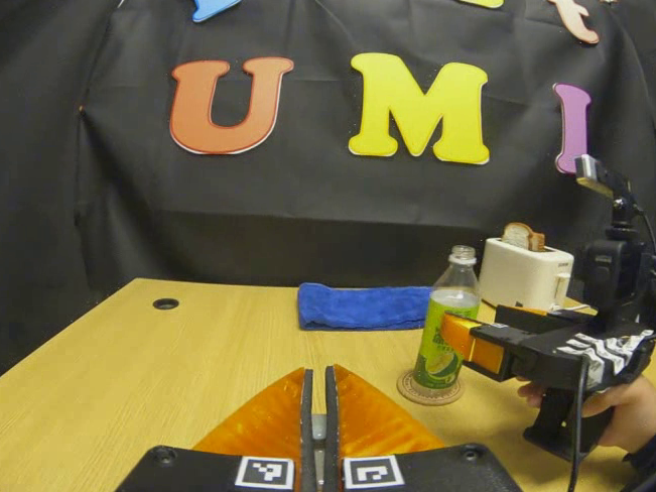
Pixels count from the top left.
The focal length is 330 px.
Guess how far the spot at column 102, row 148 is from the lens. Answer in a sentence. The picture puts the spot at column 102, row 148 at a depth of 644 mm.
Distance of the spot at column 279, row 312 relative to the wooden table at pixel column 143, row 375? Answer in a sentence. The distance from the wooden table at pixel column 143, row 375 to the spot at column 279, row 312 is 296 mm.
how far away is the wooden table at pixel column 143, row 375 from the camera in this shot
Answer in a sentence. Seen from the camera, the wooden table at pixel column 143, row 375 lies at a depth of 327 mm.
Between the spot at column 148, row 429 and the spot at column 263, row 207, which is further from where the shot was taken? Answer in a sentence. As for the spot at column 263, row 207 and the spot at column 148, row 429, the farther away is the spot at column 263, row 207.
